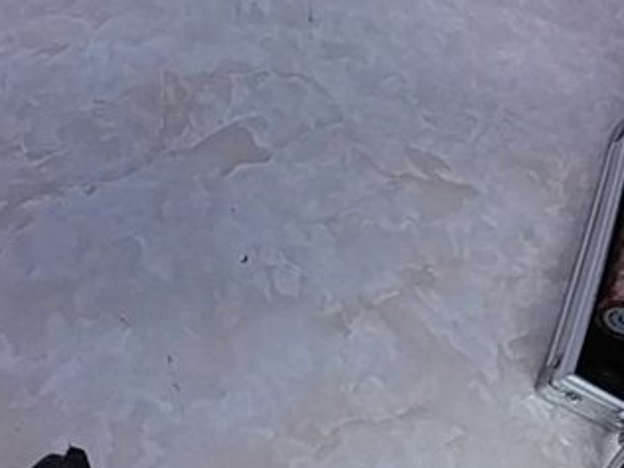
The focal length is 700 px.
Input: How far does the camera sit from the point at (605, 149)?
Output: 0.438 m.
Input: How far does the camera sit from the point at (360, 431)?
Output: 0.322 m.
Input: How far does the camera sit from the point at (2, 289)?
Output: 0.311 m.
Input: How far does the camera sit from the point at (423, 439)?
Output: 0.326 m.
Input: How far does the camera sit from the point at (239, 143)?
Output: 0.376 m.
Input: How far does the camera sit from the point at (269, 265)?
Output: 0.349 m.
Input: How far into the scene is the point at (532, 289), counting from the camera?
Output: 0.377 m.
